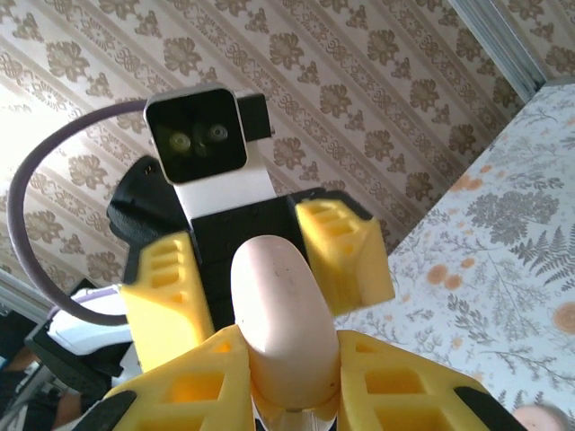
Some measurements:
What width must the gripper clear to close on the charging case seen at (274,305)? 2.1 cm
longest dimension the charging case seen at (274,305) 4.6 cm
